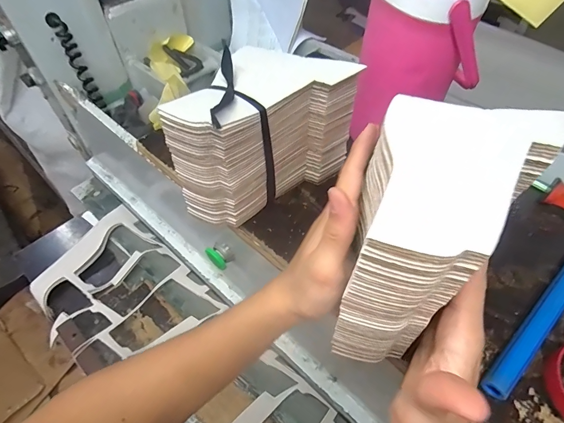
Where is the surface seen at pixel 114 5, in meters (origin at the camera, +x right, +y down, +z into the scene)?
(-0.321, -0.394, 0.654)

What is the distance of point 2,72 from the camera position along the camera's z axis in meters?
0.935

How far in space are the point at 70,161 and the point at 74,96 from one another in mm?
672

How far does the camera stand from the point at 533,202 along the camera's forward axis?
17.24 inches

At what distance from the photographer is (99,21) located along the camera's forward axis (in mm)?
646

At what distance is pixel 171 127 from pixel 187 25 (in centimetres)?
59.7

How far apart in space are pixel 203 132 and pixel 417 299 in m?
0.213

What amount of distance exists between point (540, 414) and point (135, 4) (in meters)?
0.868

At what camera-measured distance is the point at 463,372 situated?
8.22 inches

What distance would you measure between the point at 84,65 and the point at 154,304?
1.602 feet

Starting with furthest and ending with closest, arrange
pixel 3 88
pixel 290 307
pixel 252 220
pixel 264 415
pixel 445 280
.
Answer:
pixel 3 88 > pixel 264 415 > pixel 252 220 > pixel 290 307 > pixel 445 280

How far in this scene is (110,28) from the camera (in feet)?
2.179

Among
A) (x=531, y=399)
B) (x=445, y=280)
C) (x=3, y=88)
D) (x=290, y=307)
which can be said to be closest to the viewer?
(x=445, y=280)

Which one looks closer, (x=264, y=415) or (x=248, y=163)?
(x=248, y=163)

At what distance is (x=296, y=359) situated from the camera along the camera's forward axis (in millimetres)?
515

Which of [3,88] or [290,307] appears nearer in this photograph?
[290,307]

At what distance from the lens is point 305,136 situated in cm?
39.4

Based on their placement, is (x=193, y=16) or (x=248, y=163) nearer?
(x=248, y=163)

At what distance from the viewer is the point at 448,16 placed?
33.7cm

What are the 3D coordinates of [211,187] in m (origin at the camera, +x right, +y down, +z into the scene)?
(-0.071, -0.025, 0.347)

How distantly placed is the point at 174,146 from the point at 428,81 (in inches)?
11.28

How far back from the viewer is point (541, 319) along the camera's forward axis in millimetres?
313

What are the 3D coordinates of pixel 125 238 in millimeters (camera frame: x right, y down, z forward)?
(-355, 61, 772)
